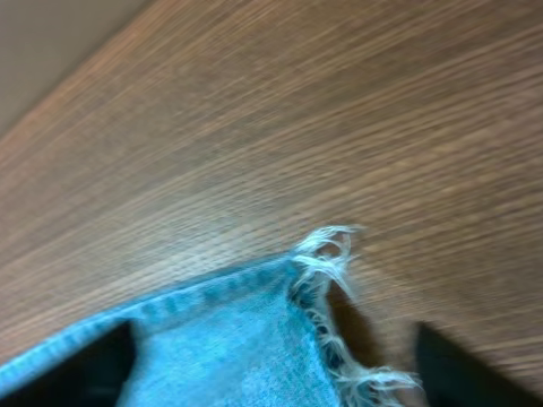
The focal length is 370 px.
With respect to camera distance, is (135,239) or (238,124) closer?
(238,124)

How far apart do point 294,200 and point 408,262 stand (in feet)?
0.177

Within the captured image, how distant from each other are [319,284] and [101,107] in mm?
170

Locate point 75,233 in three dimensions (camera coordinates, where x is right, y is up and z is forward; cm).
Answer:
(-12.5, -1.9, 23.3)

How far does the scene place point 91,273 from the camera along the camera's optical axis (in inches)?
8.85

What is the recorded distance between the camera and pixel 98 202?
0.733 ft

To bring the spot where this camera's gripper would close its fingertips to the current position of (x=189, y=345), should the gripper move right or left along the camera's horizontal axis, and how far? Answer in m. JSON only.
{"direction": "left", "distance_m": 0.042}

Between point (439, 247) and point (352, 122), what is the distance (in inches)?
2.35

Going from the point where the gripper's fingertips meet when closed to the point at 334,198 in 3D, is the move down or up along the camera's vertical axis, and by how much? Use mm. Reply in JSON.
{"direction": "up", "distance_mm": 37}

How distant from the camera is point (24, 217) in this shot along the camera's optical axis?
260 millimetres

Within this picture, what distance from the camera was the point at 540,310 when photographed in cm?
12.0

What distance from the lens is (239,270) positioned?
17.5cm

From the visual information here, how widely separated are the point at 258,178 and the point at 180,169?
0.157 ft

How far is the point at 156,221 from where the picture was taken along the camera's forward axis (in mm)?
201

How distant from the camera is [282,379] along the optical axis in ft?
0.528

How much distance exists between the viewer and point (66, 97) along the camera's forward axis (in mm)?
242

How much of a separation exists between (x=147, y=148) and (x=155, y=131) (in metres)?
0.011

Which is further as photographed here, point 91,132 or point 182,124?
point 91,132

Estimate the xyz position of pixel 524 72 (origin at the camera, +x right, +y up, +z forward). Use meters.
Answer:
(0.087, 0.045, 0.124)

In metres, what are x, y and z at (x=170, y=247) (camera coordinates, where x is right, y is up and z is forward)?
(-0.054, -0.023, 0.196)

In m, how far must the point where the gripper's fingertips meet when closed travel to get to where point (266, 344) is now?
0.078

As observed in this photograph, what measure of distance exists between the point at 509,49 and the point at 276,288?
0.129 metres

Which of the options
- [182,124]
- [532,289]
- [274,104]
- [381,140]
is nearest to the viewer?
[532,289]

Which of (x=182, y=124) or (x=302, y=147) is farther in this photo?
(x=182, y=124)

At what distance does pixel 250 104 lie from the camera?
0.175 metres

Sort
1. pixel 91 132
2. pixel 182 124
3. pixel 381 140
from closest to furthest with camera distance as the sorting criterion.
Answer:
pixel 381 140 < pixel 182 124 < pixel 91 132

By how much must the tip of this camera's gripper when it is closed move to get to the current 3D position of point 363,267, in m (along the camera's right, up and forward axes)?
(0.037, 0.009, 0.053)
